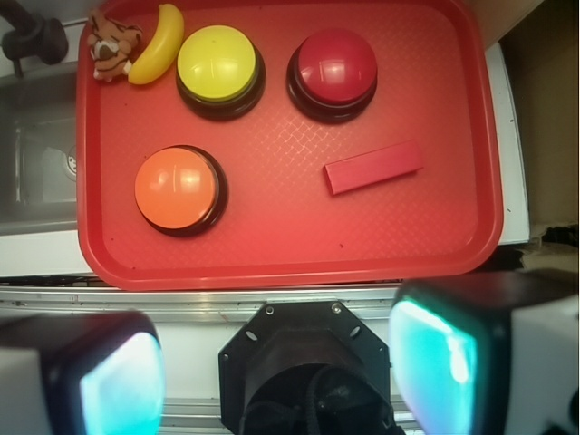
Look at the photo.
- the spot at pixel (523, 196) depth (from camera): 30.4 cm.
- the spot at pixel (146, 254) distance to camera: 29.3 cm.
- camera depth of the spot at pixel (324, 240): 29.6 cm.
